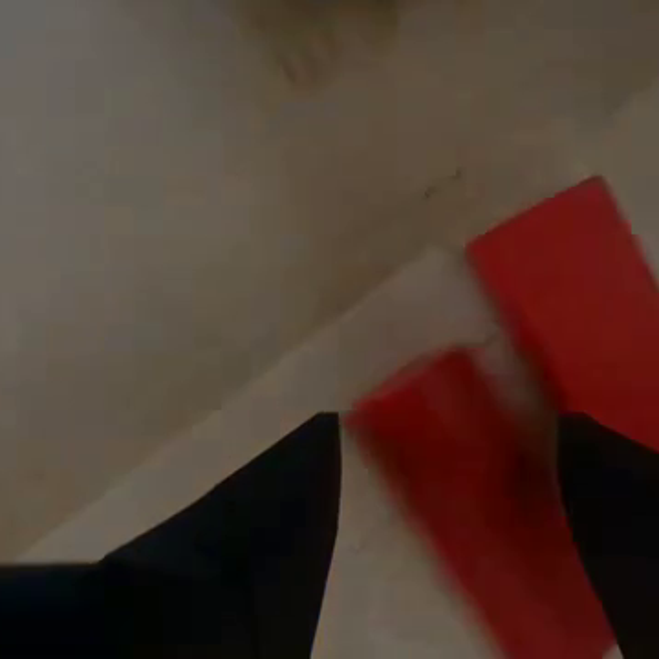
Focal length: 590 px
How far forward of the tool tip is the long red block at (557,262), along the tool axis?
1.6 cm
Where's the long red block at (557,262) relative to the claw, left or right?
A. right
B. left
A
